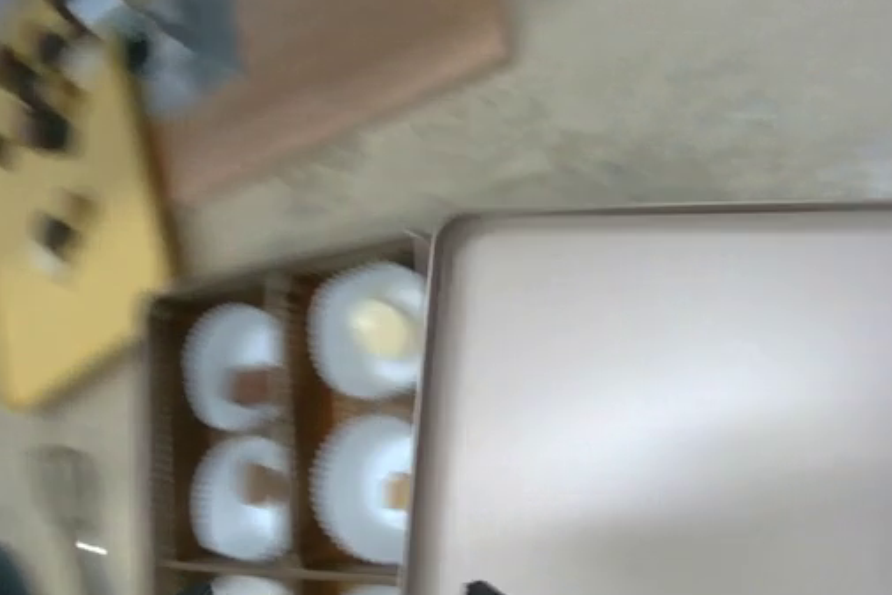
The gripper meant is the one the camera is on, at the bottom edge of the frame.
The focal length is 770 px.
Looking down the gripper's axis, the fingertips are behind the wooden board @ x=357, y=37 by 14 in.
